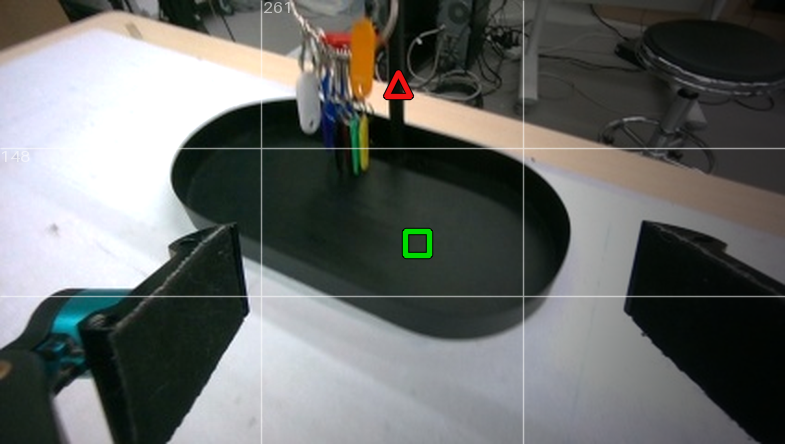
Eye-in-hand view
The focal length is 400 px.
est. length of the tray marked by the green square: 294mm
